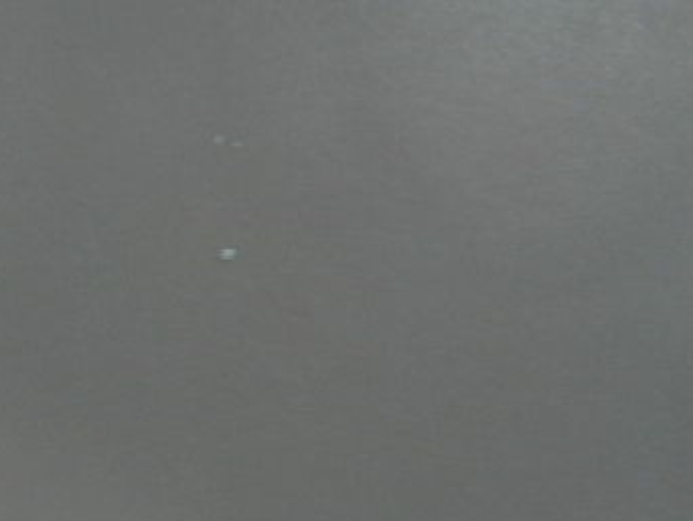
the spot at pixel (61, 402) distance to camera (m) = 0.233
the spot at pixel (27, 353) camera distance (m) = 0.236
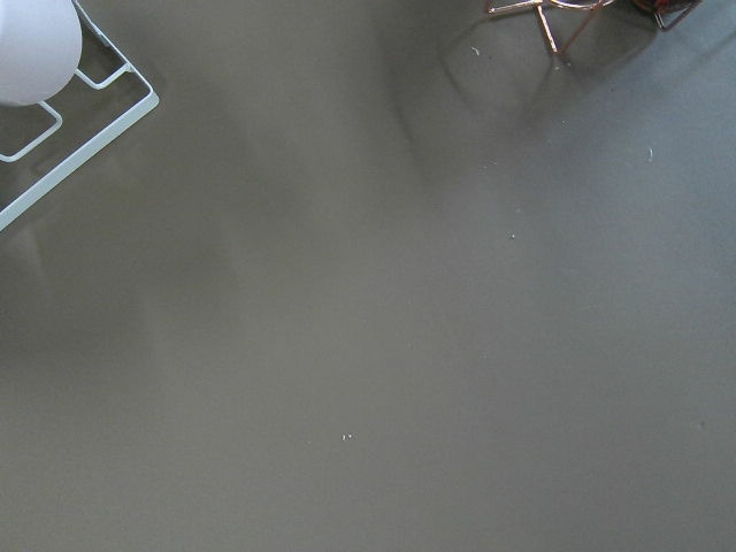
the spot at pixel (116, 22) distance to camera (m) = 0.364
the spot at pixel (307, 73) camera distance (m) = 0.371
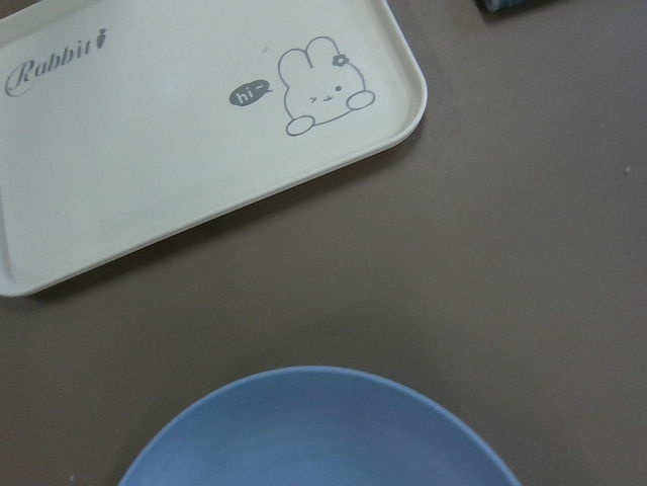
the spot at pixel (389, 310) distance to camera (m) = 0.261
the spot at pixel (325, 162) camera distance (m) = 0.289
